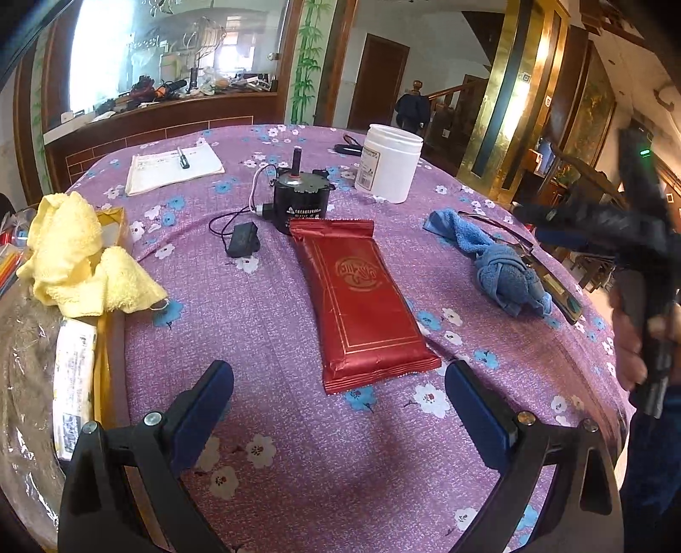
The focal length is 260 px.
**Quick one: depth of the red packet at pixel column 362, row 304, in centimeters?**
19

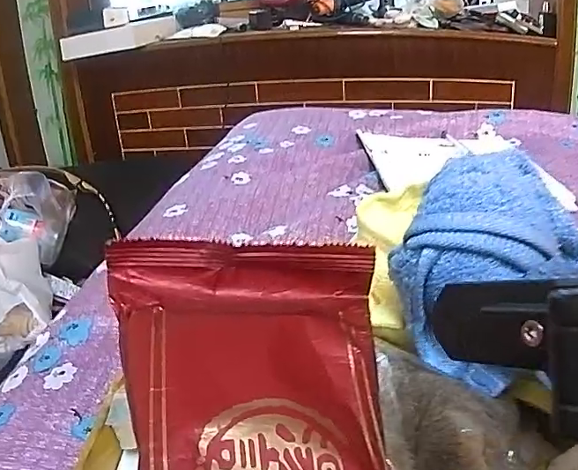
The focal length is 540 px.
**Quick one: depth of the mirrored wooden sideboard at pixel column 306, row 84, in centimeters?**
123

